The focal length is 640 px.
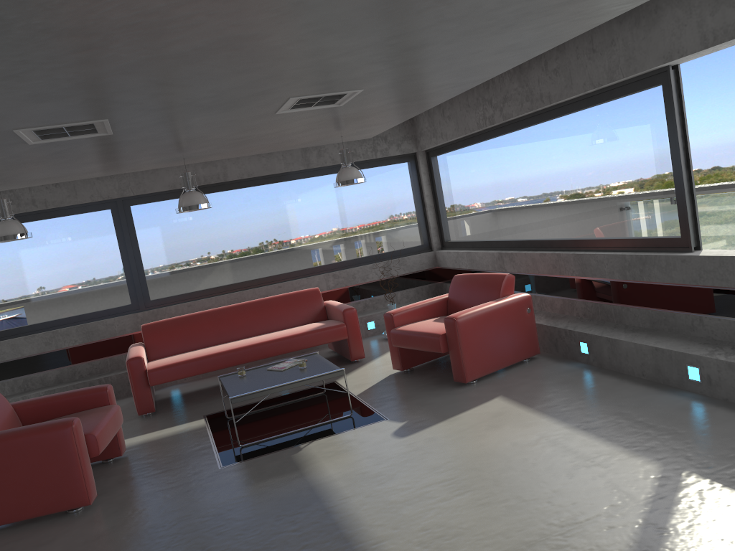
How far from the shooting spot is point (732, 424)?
4.10 m

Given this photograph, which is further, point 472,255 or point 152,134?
point 472,255

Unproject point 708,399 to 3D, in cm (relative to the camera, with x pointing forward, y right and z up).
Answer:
(458, 245, -89)

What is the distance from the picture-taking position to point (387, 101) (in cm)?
546

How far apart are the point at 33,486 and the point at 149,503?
815mm

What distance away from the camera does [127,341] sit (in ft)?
26.9

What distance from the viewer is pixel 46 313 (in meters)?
8.03

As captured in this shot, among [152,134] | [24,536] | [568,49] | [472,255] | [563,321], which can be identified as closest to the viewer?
[24,536]

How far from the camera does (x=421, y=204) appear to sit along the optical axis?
9.55 m

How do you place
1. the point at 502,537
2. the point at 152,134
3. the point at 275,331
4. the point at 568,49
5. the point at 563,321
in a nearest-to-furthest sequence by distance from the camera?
the point at 502,537 < the point at 152,134 < the point at 568,49 < the point at 563,321 < the point at 275,331

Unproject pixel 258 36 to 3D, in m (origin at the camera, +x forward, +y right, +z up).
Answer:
(2.94, -0.50, 1.10)

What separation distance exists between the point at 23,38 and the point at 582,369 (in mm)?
4986

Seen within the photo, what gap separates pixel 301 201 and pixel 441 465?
17.9 feet

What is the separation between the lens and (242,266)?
8793 millimetres

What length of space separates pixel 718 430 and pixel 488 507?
1.65 meters

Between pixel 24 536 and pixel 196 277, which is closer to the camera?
pixel 24 536

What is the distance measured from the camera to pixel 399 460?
4465 millimetres

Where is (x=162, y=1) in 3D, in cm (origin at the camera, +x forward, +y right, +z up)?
(230, -74, 99)

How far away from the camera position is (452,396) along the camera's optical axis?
5.67 metres

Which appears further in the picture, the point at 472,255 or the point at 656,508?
the point at 472,255

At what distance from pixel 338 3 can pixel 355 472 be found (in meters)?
3.05

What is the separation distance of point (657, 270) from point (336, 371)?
287cm

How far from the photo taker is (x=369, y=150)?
9.15m
